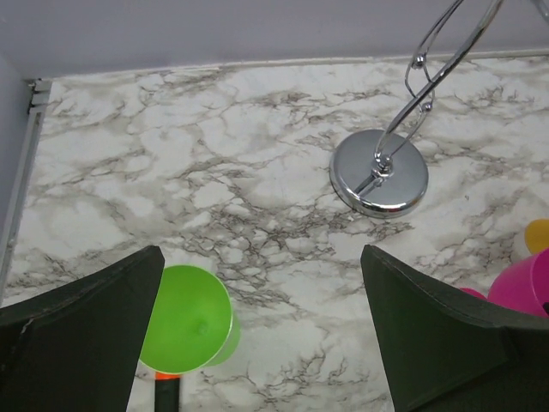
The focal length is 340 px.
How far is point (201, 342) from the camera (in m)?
0.345
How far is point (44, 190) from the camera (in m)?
0.483
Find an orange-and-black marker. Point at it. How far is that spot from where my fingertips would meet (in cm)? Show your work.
Where the fingertips would meet: pixel (262, 252), depth ≈ 14.9 cm
Orange-and-black marker: pixel (166, 384), depth ≈ 37.4 cm
Ahead = object depth - fingertip depth = 37.4 - 14.9 = 22.5 cm
Right of the fingertips ≈ -11.7 cm
Down from the fingertips ≈ 17.6 cm
Distance = sqrt(ahead^2 + right^2 + down^2) = sqrt(22.5^2 + (-11.7)^2 + 17.6^2) = 30.9 cm
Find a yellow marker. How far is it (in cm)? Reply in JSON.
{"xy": [536, 233], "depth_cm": 48.3}
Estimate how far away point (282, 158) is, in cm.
52.2
